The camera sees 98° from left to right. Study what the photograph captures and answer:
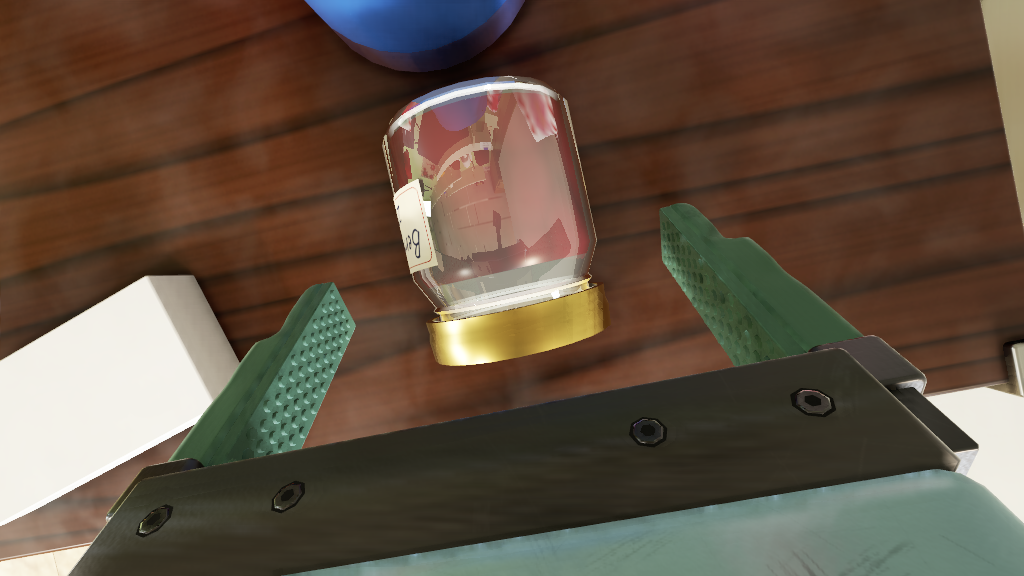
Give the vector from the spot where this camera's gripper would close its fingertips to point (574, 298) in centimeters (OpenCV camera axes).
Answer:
(2.6, 1.0, 0.0)

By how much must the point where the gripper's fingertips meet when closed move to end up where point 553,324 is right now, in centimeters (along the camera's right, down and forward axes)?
(1.9, 1.8, -0.4)

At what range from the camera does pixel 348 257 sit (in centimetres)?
22.6

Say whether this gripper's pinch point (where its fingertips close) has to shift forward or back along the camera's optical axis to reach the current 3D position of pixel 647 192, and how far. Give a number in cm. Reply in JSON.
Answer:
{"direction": "forward", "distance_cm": 5.9}

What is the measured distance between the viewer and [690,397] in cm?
6.1

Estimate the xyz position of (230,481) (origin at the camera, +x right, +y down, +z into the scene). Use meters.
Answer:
(-0.043, 0.029, 0.067)

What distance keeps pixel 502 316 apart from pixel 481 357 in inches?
0.64

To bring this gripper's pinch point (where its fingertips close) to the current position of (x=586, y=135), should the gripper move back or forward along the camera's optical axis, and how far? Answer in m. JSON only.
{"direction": "forward", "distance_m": 0.061}

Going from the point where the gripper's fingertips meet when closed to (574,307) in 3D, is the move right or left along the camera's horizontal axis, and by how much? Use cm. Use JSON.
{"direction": "right", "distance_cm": 2.6}

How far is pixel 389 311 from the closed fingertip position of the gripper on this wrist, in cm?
9.4

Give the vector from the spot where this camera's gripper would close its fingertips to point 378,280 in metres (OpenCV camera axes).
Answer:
(-0.063, 0.002, 0.073)

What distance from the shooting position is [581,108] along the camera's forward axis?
213 mm

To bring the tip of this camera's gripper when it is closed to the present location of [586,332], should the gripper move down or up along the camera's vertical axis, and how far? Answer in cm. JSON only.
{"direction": "down", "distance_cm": 2.2}

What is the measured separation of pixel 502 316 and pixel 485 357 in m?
0.02

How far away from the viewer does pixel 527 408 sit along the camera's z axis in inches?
2.60

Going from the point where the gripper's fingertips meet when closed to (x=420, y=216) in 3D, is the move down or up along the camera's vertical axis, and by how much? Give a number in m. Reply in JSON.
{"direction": "up", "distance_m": 0.019}

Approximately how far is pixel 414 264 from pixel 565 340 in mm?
61

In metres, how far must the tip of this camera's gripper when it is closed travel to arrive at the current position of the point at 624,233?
0.09

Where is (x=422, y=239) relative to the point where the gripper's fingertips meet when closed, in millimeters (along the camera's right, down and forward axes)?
(-26, -11, 2)

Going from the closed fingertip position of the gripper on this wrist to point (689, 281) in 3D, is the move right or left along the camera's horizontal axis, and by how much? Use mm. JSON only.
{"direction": "right", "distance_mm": 56}
